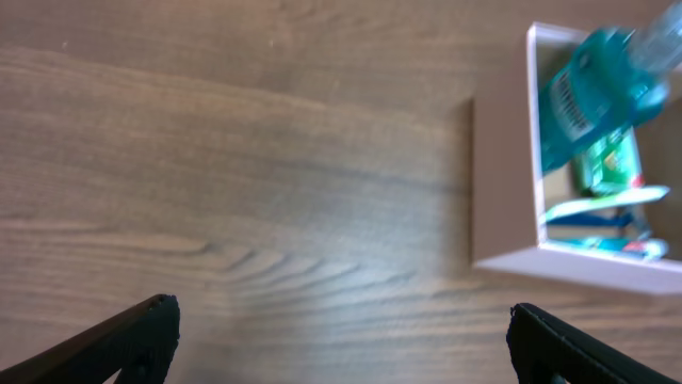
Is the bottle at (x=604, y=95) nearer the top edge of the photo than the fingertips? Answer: yep
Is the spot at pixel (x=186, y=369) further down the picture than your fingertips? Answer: yep
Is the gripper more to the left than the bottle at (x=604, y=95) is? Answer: yep
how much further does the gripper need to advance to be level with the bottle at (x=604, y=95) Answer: approx. 0.187 metres
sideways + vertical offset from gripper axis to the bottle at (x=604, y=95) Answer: 0.193 metres right, 0.026 metres up
